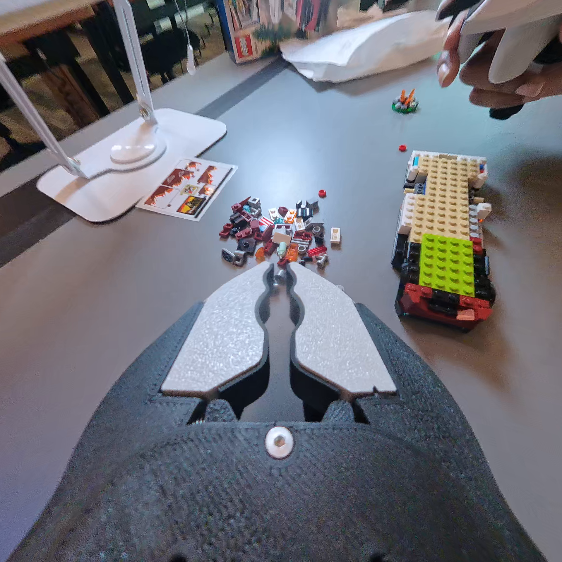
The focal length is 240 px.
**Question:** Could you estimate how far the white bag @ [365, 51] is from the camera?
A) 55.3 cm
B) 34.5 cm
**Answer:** B

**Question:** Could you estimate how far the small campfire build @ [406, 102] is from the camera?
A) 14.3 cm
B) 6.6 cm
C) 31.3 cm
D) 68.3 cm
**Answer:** C

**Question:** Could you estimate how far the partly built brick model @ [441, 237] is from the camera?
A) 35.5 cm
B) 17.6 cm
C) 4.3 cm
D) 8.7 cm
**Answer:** B

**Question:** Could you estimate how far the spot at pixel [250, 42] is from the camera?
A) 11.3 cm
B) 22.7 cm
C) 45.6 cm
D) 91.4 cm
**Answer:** C

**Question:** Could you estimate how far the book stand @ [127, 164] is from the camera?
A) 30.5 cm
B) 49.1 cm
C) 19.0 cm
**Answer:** A

